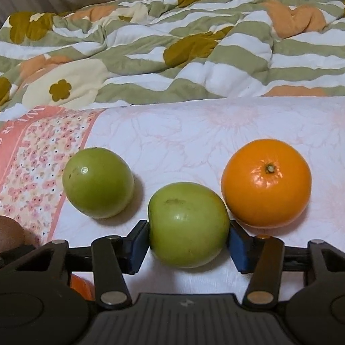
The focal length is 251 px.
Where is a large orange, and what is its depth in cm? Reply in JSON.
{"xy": [266, 183], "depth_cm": 13.5}
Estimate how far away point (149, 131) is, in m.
0.23
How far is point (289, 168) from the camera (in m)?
0.14
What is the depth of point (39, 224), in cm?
19.9
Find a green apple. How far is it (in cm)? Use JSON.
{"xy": [188, 228], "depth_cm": 11.6}
